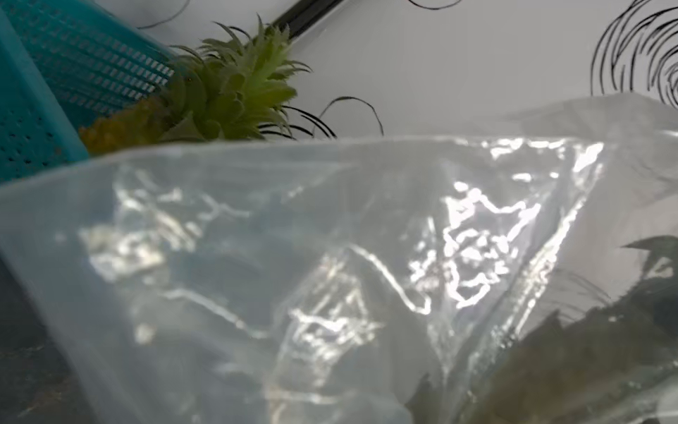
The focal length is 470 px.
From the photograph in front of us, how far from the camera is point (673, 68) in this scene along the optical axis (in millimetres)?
650

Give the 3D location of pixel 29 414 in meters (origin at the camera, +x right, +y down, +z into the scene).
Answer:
(-0.182, 0.114, 0.312)

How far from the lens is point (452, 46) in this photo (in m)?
0.735

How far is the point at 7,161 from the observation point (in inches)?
13.80

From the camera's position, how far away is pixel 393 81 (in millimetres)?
757

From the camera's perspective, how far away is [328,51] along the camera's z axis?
78.7cm

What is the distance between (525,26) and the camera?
2.316ft

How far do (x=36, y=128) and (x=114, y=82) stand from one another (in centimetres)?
23.6

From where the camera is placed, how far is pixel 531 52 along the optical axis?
0.702 meters

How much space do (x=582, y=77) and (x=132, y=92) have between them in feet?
2.030

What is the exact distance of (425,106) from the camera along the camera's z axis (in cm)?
74.2

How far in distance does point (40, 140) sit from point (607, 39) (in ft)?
2.365

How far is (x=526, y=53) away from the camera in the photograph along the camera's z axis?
27.72 inches

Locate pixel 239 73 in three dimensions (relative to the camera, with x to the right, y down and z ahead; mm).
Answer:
(-68, -93, 353)

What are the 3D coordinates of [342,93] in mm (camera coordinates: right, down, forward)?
(10, -181, 779)
